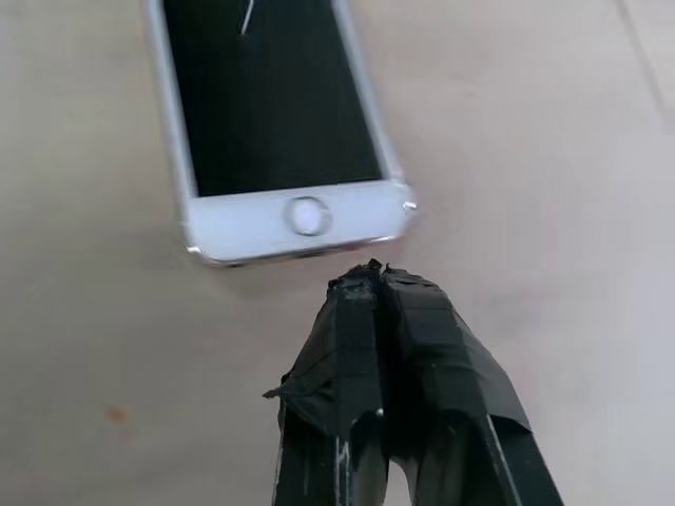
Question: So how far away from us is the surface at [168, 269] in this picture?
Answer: 10.0 centimetres

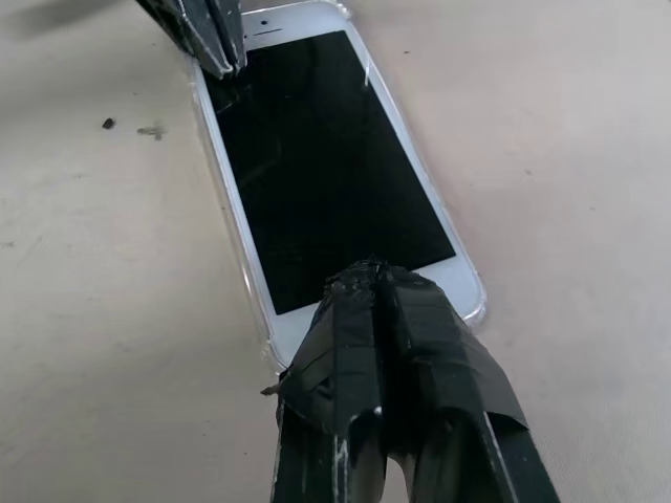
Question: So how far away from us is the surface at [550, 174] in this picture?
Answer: 11.7 centimetres

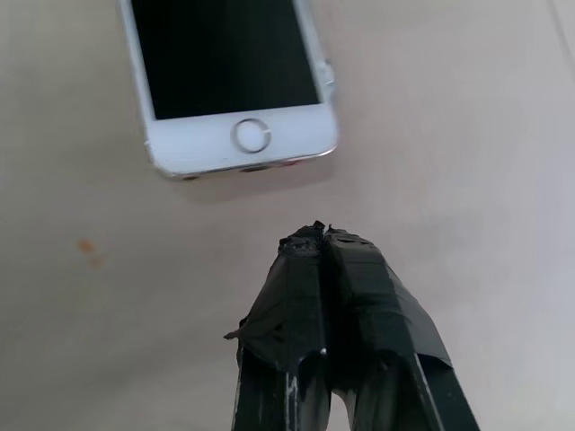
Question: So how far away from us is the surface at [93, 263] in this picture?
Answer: 9.9 centimetres

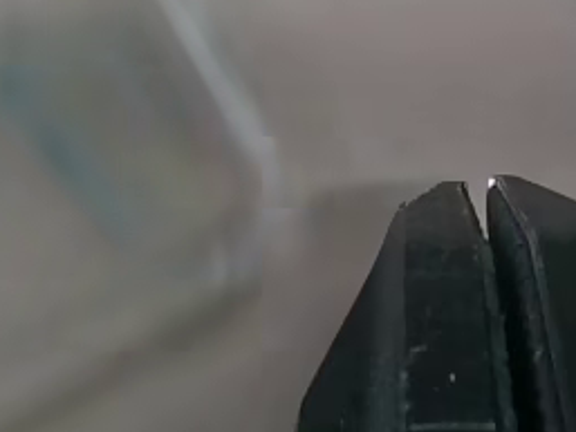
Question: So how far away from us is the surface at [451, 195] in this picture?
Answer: 9.9 centimetres

